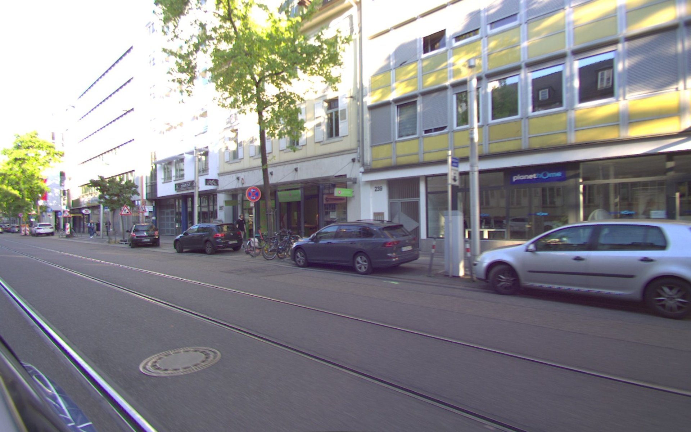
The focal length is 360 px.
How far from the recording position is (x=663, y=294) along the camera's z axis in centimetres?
547

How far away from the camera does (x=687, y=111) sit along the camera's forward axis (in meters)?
9.44

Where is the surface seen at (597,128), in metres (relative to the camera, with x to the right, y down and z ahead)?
(7.70, -2.50, 10.72)

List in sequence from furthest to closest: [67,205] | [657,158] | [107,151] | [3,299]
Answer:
[67,205] → [107,151] → [657,158] → [3,299]

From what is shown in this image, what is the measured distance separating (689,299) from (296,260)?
955 centimetres

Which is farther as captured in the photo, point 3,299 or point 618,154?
point 618,154

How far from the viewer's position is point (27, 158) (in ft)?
167

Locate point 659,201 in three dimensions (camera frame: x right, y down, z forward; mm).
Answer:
(10416, -418, 11694)

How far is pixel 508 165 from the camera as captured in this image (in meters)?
12.1

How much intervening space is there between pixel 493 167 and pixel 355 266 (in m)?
6.12

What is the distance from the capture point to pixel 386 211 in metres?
15.9

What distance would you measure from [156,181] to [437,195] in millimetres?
31016

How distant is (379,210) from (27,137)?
5955 centimetres

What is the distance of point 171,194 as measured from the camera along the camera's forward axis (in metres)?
30.7

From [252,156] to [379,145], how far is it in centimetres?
981

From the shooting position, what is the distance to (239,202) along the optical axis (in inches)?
925

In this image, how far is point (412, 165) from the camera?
14.7 meters

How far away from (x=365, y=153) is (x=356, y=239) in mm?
6994

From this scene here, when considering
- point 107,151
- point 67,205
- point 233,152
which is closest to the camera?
point 233,152

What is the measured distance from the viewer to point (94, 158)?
4610 centimetres

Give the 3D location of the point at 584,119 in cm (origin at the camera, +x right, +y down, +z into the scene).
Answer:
(746, -282, 1096)

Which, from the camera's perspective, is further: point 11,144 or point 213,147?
point 11,144

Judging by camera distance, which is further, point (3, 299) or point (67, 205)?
point (67, 205)
